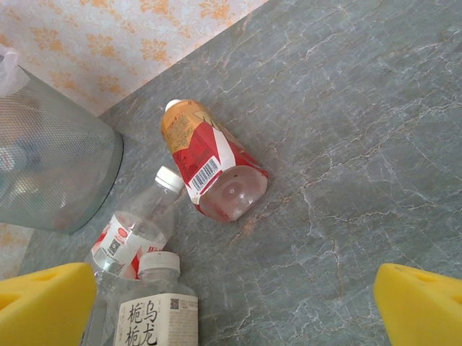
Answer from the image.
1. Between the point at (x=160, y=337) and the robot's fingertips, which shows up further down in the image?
The point at (x=160, y=337).
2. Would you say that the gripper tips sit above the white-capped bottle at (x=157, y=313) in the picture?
Yes.
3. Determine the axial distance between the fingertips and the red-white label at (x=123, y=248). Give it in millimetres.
About 150 millimetres.
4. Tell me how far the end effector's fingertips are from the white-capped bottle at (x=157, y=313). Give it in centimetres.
About 17.8 centimetres.
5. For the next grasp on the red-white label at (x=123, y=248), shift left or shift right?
Left.
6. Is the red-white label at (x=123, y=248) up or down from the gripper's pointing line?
Down.
